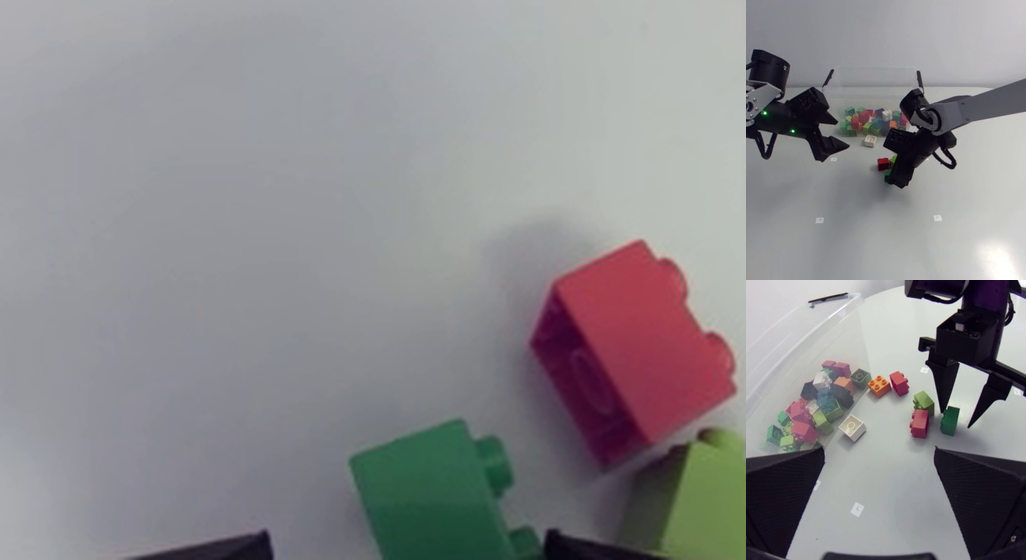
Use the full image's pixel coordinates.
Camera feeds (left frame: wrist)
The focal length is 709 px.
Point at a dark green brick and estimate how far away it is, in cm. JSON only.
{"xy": [446, 533], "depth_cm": 11.5}
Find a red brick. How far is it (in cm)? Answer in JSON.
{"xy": [635, 349], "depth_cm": 11.1}
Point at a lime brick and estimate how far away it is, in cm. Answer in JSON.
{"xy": [734, 508], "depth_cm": 10.3}
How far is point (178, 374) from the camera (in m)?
0.14
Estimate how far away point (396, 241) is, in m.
0.15
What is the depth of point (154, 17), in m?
0.17
